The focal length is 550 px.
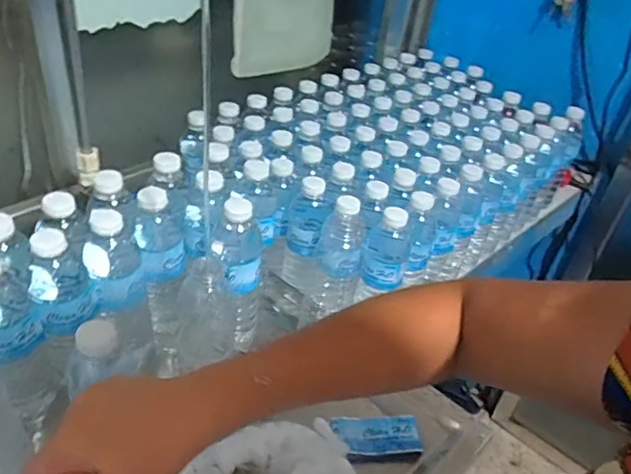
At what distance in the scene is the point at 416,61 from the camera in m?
1.21

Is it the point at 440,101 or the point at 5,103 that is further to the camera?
the point at 440,101

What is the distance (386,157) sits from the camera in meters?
0.85

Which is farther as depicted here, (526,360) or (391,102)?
(391,102)

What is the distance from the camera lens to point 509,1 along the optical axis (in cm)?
127.4

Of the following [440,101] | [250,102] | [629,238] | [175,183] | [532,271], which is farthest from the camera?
[629,238]

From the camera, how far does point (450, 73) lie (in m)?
1.18

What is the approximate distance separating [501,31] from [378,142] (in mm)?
587

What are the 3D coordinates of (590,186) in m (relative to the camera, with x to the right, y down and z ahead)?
(0.641, -0.114, 1.316)

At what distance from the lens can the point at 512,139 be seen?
98.8cm

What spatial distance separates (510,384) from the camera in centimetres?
38.1

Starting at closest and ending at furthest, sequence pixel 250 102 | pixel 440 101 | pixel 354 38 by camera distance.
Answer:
pixel 250 102 < pixel 440 101 < pixel 354 38

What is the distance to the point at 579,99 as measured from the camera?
125.6cm

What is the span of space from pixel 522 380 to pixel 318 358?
140 millimetres

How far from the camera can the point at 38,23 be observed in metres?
0.69

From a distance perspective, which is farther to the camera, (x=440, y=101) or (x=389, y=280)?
(x=440, y=101)

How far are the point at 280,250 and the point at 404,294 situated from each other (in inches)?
17.22

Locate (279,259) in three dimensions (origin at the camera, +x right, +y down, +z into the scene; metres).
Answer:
(-0.055, 0.035, 0.835)

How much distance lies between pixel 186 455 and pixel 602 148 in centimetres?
122.2

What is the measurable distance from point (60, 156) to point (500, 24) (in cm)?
100.2

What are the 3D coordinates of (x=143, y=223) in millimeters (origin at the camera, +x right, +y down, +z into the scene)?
(-205, -16, 659)

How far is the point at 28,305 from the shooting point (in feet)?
1.74

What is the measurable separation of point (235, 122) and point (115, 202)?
1.103 ft
